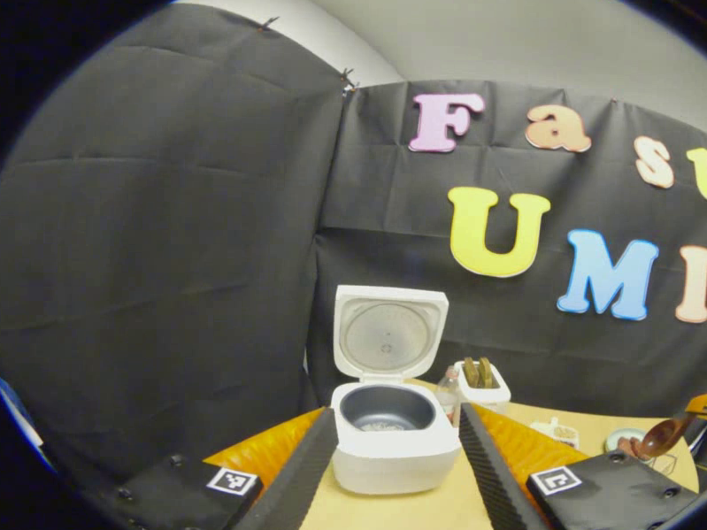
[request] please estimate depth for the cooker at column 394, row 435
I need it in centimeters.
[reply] ~42.2 centimeters
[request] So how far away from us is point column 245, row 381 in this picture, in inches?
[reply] ~36.5 inches
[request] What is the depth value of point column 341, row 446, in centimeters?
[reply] ~38.1 centimeters
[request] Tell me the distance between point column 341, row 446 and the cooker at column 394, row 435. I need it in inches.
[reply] ~4.1 inches
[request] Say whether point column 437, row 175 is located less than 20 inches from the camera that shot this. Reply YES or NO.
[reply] NO
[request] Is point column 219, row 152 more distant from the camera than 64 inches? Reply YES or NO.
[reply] NO
